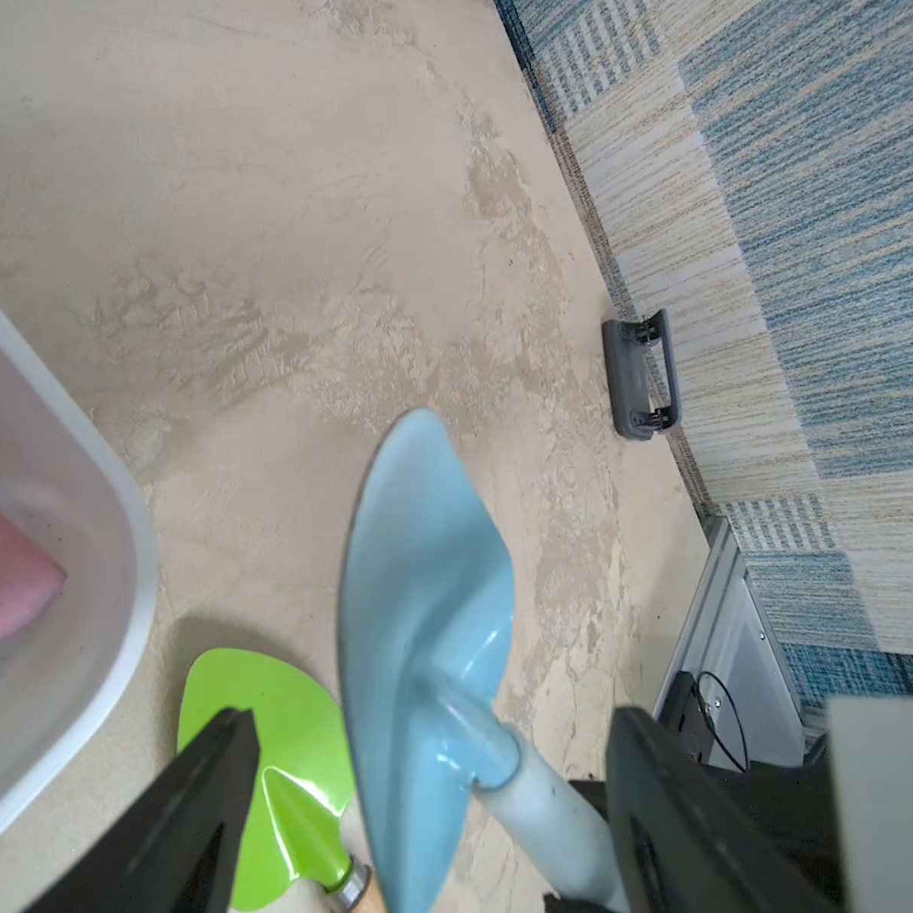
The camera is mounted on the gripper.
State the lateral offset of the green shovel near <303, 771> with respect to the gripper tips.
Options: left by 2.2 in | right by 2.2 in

left by 2.2 in

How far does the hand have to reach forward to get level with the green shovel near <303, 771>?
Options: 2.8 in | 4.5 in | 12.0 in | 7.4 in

2.8 in

